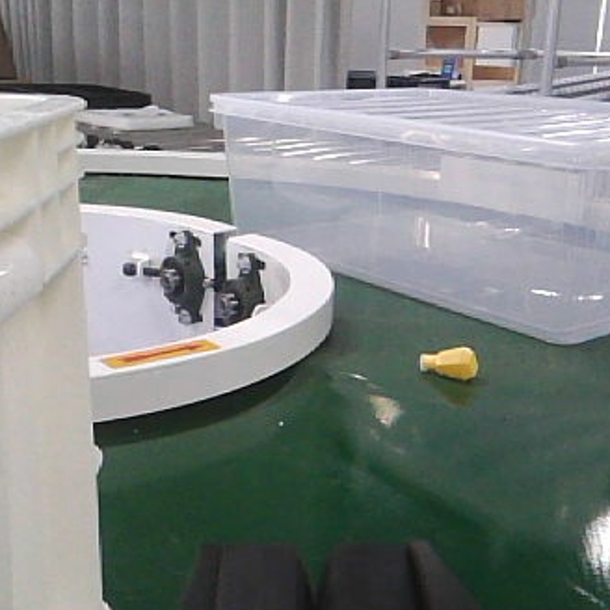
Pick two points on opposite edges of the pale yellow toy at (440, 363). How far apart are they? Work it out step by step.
Real size: about 4.5 cm
Opposite edges: (419, 363), (477, 363)
Size in pixels = 477 - 419 = 58 px
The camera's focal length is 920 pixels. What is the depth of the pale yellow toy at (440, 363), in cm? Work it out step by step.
Distance = focal length * real size / size in pixels = 920 * 4.5 / 58 = 71.4 cm
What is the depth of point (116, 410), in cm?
59.3
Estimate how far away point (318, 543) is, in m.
0.475
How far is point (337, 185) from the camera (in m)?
0.974
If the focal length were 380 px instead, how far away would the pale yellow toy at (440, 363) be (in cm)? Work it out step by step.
Distance = focal length * real size / size in pixels = 380 * 4.5 / 58 = 29.5 cm
